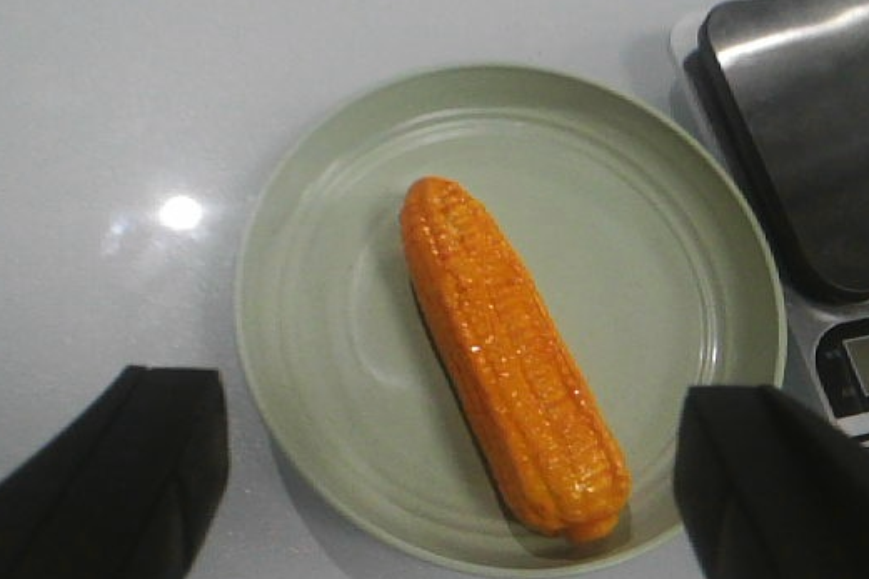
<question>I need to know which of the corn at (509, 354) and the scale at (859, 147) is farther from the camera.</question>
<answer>The scale.</answer>
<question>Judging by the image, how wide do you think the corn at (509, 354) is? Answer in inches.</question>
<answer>~1.6 inches.</answer>
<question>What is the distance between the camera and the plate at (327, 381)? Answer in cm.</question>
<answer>~28.9 centimeters.</answer>
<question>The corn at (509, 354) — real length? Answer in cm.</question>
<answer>~13.7 centimeters.</answer>
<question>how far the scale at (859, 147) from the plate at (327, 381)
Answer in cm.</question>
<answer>~22.7 centimeters.</answer>
